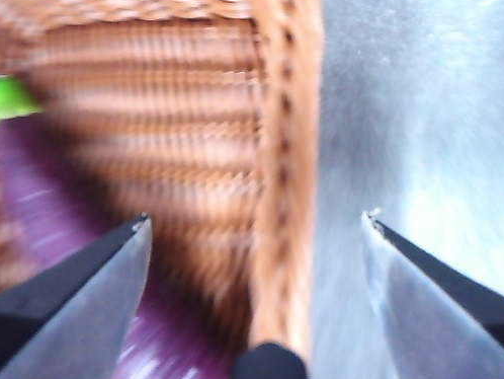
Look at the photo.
Query: Does the part of the brown wicker basket near x=158, y=17 fall inside the left half of the frame?
Result: yes
Query: Coming at the purple eggplant near x=55, y=209 from the side nearest the gripper: is that from the left or right in the image?
Result: right
